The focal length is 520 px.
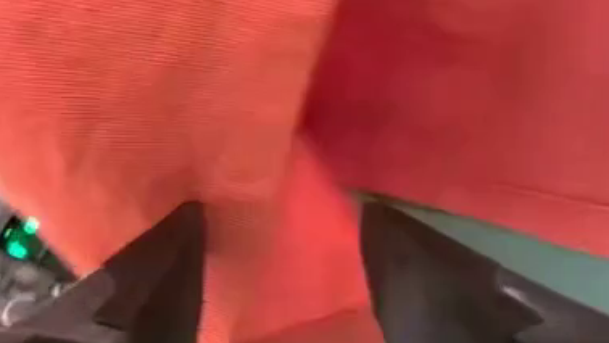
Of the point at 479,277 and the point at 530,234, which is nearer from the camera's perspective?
the point at 479,277

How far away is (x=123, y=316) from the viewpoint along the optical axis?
6.0 cm

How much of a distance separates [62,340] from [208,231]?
6.3cm

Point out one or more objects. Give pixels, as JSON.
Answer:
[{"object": "cloth", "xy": [276, 324]}]

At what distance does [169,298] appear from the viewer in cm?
7.5

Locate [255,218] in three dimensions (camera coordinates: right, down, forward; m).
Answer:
(-0.010, 0.009, 0.104)

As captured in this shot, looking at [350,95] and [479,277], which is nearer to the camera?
[479,277]

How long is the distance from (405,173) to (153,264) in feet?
0.35

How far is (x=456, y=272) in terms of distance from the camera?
0.255ft

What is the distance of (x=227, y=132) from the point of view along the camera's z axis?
9.8 cm

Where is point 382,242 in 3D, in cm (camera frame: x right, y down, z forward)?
(1.3, 1.2, 9.6)

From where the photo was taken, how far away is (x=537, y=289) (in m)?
0.07

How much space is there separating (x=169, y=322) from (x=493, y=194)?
0.11 metres

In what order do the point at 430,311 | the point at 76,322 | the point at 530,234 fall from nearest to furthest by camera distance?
the point at 76,322, the point at 430,311, the point at 530,234

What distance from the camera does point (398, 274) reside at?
0.09 meters

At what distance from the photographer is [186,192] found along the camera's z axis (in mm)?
104

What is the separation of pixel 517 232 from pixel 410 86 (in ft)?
0.17

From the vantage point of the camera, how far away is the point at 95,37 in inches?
3.65
